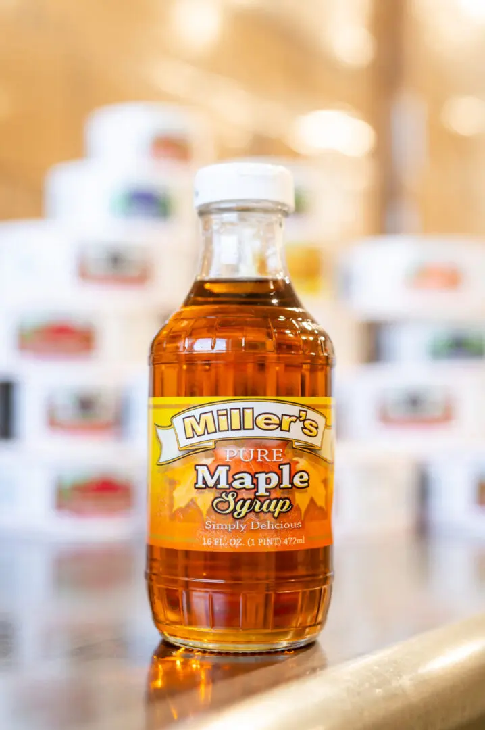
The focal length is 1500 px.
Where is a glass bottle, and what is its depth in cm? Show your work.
Pixel: (240, 436)
Edge pixels: (237, 648), (244, 163)
Apparent span = √((244 - 237)² + (648 - 163)²) = 485 px
Physical span ≈ 18.4 cm
Depth = focal length · physical span / apparent span = 1500 · 18.4 / 485 = 56.9 cm
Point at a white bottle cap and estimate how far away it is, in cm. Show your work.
Pixel: (244, 184)
Edge pixels: (194, 183), (292, 184)
Apparent span = √((292 - 194)² + (184 - 183)²) = 98 px
Physical span ≈ 3.8 cm
Depth = focal length · physical span / apparent span = 1500 · 3.8 / 98 = 58.2 cm
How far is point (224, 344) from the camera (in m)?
0.56
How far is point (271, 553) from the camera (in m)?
0.56
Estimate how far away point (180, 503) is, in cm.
56.2
